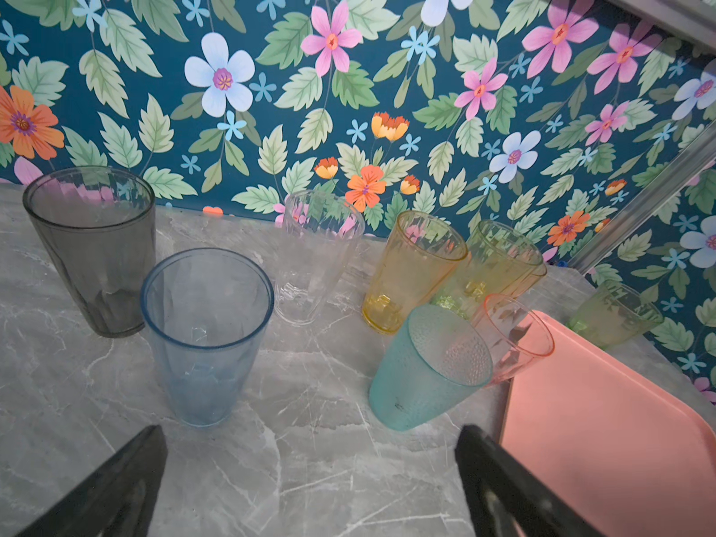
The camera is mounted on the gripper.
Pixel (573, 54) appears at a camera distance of 48.9 cm.
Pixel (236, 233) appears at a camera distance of 44.4 cm.
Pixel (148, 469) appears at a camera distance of 7.5 cm.
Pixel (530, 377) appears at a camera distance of 46.3 cm.
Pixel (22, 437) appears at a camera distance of 19.5 cm.
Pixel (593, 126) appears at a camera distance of 58.3 cm.
